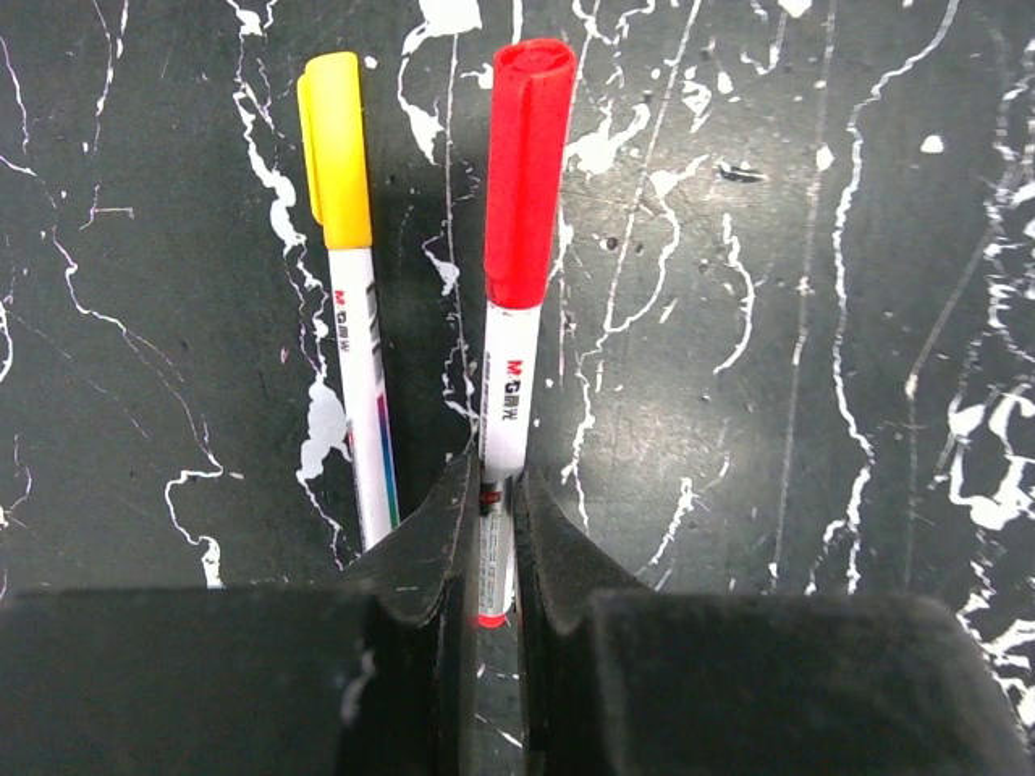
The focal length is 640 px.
Operator: How long would the red cap @ 534,71 be if I held it up to a ruler? Tell me briefly.
Robot: About 4.2 cm.
Operator: What's the grasp width for the red cap @ 534,71? Tell me briefly.
Robot: 1.1 cm or so.
